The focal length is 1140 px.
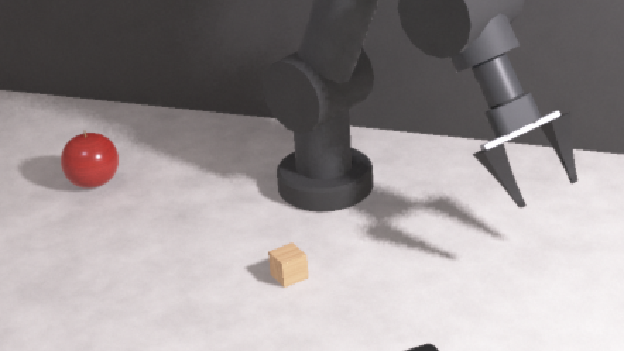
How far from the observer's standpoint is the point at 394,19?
5.151 feet

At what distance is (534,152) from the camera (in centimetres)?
157.7

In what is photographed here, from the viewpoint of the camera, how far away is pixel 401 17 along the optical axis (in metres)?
1.263

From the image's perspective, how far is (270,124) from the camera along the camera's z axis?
170.0cm

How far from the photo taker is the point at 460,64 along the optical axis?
4.100 feet

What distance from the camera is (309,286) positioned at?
1.336 meters

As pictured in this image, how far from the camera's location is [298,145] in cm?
147.3

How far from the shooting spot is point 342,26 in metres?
1.340
